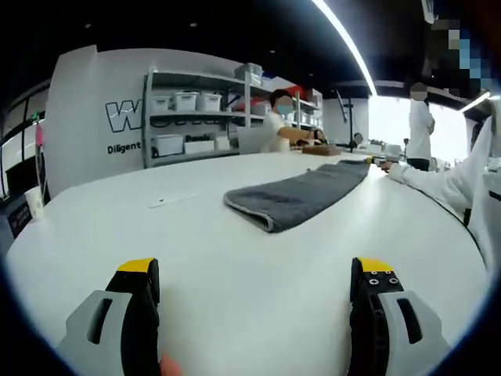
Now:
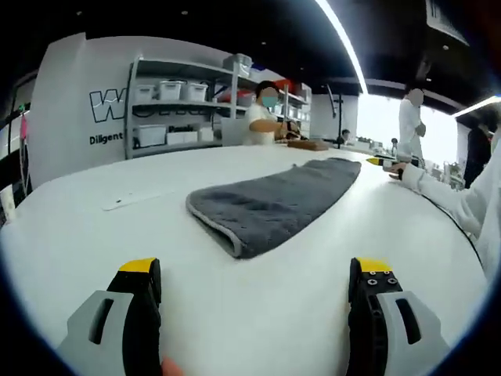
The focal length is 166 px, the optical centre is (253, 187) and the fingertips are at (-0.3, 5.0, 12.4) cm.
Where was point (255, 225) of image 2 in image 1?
[281, 211]
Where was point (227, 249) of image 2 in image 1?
[262, 227]
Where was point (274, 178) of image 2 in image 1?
[292, 181]
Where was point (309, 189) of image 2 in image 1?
[321, 188]
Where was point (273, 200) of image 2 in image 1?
[293, 195]
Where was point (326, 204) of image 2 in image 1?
[335, 198]
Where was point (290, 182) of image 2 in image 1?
[306, 183]
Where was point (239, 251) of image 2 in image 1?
[271, 227]
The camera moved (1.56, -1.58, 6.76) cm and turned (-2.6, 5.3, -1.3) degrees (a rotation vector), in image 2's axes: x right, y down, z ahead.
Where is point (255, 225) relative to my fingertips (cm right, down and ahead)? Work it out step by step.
In image 1: (281, 211)
Lens distortion: small
Corrected for the turn = (281, 211) rotated by (2.6, -5.3, 1.3) degrees = (265, 204)
Shift in y = 204 − 225 = -21 px
Pixels from centre = 204 − 187 = 17 px
Depth = (focal length × move down − pixels from centre × move ahead) ÷ shift = (166 × (-1.58) − 17 × 6.76) ÷ (-21) = (-262.28 − 114.92) ÷ (-21) = -377.2 ÷ (-21) = 18.0 cm
Right of the camera = (x − centre x) × depth ÷ focal length = (255 − 253) × 18.0 ÷ 166 = 0.2 cm
Down from the camera = (y − centre y) × depth ÷ focal length = (225 − 187) × 18.0 ÷ 166 = 4.1 cm
Offset = (right, down, depth) − fingertips = (0.2, 4.1, 18.0) − (-0.3, 5.0, 12.4) = (0.5, -0.9, 5.6) cm
Would closing now pinch that exact spot? no
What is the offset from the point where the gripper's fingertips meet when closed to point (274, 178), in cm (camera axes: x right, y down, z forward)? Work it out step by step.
In image 1: (292, 181)
Lens distortion: small
Corrected for the turn = (292, 181) rotated by (2.6, -5.3, 1.3) degrees = (276, 174)
Shift in y = 174 − 178 = -4 px, too small to triangulate
Depth ≈ 35.1 cm
Right of the camera = (x − centre x) × depth ÷ focal length = (274 − 253) × 35.1 ÷ 166 = 4.4 cm
Down from the camera = (y − centre y) × depth ÷ focal length = (178 − 187) × 35.1 ÷ 166 = -1.9 cm
Offset = (right, down, depth) − fingertips = (4.4, -1.9, 35.1) − (-0.3, 5.0, 12.4) = (4.7, -6.9, 22.7) cm
Would closing now pinch that exact spot? no
